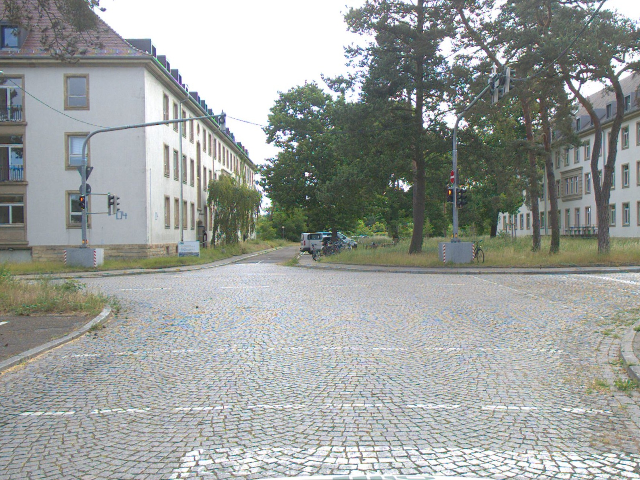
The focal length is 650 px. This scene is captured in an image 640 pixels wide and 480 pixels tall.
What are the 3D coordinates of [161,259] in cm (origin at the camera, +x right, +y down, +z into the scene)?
(-932, 110, 3835)

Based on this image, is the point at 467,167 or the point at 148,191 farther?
the point at 148,191

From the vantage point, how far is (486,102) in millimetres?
28920

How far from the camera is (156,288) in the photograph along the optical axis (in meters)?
20.0

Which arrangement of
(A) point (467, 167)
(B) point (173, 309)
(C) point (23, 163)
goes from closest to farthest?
(B) point (173, 309), (A) point (467, 167), (C) point (23, 163)

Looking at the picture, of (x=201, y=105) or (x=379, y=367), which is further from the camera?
(x=201, y=105)

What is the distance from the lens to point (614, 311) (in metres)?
13.1

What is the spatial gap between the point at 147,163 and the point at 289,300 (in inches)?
1106

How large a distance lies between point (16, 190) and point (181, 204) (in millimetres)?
12591

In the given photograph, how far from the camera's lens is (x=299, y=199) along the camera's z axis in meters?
49.0

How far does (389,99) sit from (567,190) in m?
49.9

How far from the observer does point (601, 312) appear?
12808 mm

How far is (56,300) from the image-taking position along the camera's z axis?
12667 millimetres

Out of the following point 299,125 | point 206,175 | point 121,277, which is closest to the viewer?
point 121,277

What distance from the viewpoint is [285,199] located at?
48330 millimetres

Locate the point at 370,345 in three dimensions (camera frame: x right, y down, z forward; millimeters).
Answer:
(700, 1389, 8951)

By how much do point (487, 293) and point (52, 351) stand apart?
1097 cm

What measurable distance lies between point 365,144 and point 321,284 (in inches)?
667

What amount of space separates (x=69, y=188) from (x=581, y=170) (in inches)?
2123

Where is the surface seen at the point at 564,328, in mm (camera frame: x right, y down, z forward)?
(4023, 1389, 10459)

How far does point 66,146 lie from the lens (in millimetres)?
40702

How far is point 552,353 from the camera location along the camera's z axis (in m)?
8.41

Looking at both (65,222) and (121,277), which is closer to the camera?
(121,277)
